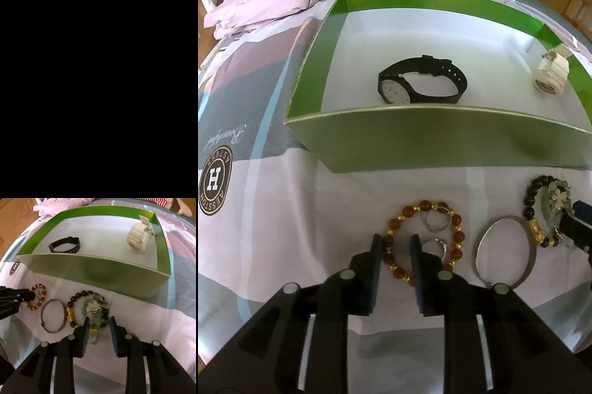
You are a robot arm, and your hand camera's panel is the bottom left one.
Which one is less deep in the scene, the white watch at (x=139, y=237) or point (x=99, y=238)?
the white watch at (x=139, y=237)
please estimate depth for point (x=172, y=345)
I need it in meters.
approximately 0.10 meters
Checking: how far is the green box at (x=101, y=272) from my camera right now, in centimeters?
approximately 10 centimeters
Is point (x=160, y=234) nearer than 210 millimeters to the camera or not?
yes
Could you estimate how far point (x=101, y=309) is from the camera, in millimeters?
approximately 131 millimeters
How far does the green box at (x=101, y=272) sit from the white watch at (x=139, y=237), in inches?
approximately 4 inches
